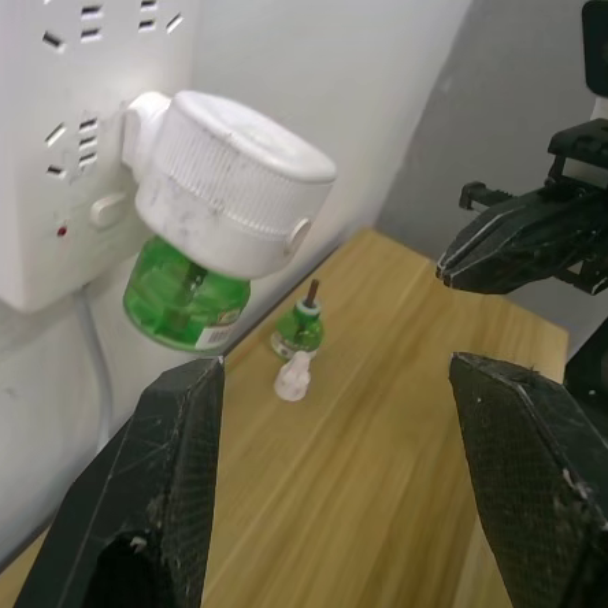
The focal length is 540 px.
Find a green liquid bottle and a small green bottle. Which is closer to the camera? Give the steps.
Green liquid bottle: at (185, 295), depth ≈ 18.2 cm
Small green bottle: at (300, 329), depth ≈ 45.4 cm
Depths: 18.2 < 45.4
Closer to the camera: green liquid bottle
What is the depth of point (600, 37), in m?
0.187
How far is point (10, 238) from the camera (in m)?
0.171
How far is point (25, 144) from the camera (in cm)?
15.4
